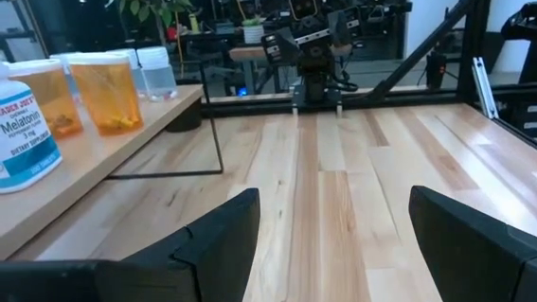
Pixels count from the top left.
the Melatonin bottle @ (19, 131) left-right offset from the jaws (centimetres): left by 19
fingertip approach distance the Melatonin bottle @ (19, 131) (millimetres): 87
